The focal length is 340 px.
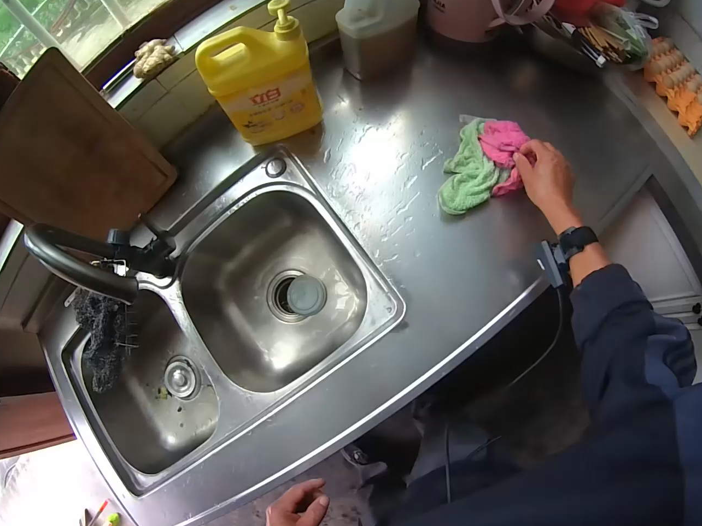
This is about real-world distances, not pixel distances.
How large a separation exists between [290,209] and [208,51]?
1.156 ft

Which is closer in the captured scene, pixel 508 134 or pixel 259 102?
pixel 259 102

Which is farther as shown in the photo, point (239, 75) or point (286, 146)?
point (286, 146)

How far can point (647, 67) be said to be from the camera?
1.652ft

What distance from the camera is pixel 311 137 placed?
559 millimetres

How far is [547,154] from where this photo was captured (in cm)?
41.1

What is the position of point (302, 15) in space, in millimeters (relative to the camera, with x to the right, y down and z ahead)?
(-100, -439, 474)

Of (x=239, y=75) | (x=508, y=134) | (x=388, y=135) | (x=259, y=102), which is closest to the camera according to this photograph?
(x=239, y=75)

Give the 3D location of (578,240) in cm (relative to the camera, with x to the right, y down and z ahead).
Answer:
(28.3, -3.0, 35.2)

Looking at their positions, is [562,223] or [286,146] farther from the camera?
[286,146]

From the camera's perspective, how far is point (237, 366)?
61.3 cm

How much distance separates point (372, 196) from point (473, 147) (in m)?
0.190

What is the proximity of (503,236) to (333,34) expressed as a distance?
0.494 metres

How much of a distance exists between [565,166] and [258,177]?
0.510 m

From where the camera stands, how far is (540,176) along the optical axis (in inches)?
16.26

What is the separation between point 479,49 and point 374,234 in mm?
539

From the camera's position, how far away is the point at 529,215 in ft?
1.740

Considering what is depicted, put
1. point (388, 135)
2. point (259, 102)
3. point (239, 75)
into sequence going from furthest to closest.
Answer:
point (388, 135) > point (259, 102) > point (239, 75)

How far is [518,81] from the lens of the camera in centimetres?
67.4

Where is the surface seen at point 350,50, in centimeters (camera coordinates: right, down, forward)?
(-1.2, -37.8, 51.4)

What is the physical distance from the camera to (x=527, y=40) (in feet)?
1.844

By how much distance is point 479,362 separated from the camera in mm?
1022

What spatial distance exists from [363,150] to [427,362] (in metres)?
0.356
